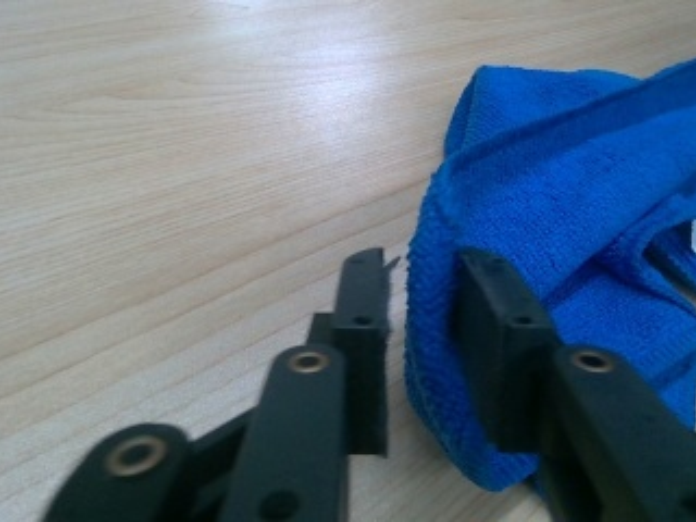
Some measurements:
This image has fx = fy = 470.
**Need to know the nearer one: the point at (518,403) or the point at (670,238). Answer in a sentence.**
The nearer one is the point at (518,403).

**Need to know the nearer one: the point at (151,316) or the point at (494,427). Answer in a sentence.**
The nearer one is the point at (494,427).

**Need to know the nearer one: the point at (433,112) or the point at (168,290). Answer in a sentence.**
The nearer one is the point at (168,290).

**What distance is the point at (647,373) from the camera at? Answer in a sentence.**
Its depth is about 123 millimeters.

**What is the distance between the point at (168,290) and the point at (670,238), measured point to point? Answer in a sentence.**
It's about 177 millimeters.

